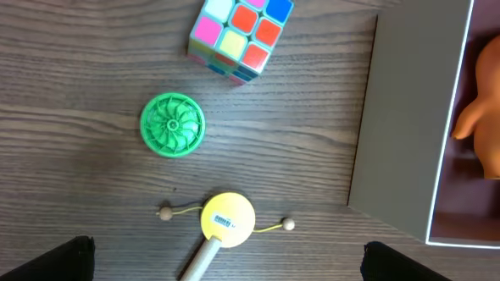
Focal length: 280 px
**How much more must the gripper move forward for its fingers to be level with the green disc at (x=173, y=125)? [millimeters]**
Around 133 mm.

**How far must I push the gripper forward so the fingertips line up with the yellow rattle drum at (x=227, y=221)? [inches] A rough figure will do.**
Around 5 in.

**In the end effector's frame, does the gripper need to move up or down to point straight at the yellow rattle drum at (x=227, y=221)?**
Down.

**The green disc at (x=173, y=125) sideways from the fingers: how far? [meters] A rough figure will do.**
Left: 0.04 m.

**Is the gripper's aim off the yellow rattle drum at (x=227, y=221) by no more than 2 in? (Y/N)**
N.

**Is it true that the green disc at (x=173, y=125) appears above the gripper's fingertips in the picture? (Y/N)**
Y.

